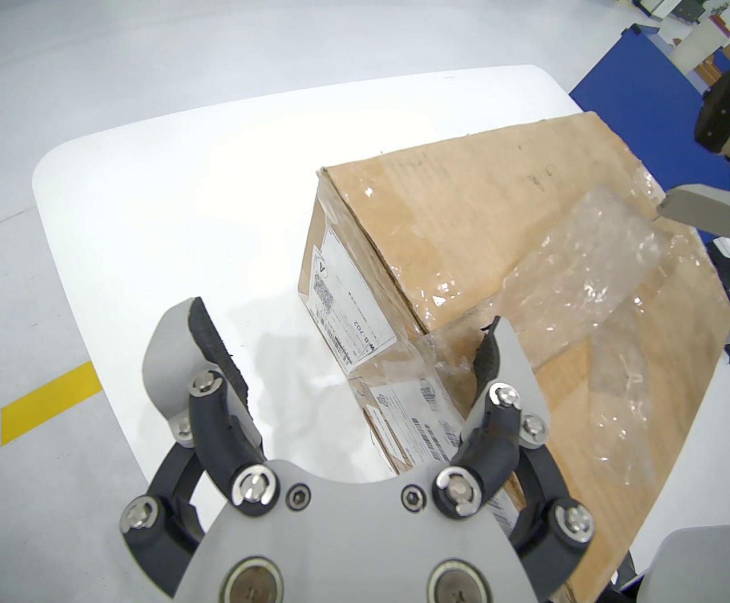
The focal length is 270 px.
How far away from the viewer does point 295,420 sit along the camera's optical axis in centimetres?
24.1

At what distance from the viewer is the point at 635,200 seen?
0.696ft

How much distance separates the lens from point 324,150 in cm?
34.9

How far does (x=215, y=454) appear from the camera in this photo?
0.063 meters

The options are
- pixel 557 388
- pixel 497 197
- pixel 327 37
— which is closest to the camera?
pixel 557 388

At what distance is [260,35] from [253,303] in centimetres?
185.7

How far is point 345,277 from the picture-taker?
6.31 inches

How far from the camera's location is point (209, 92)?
1.149 m

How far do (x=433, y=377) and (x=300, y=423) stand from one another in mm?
162

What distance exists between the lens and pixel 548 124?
0.210m

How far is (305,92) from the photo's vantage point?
1.236ft

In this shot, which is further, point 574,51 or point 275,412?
point 574,51

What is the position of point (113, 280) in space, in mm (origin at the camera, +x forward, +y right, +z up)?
(237, -217, 25)

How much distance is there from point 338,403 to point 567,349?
0.185 meters

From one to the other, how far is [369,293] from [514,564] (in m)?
0.113

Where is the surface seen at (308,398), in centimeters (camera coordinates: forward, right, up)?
(25.0, -4.1, -8.3)

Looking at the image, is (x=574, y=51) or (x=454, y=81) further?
(x=574, y=51)

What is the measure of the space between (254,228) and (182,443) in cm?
25.2

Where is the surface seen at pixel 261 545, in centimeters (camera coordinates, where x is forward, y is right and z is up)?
(4.9, -1.8, -4.5)

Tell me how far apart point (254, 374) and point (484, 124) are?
54.4 centimetres

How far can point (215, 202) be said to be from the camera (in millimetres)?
287

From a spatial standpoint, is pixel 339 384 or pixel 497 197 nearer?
pixel 497 197

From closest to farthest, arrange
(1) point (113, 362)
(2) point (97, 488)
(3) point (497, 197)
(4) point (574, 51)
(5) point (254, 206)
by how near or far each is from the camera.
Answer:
(3) point (497, 197) < (1) point (113, 362) < (5) point (254, 206) < (2) point (97, 488) < (4) point (574, 51)
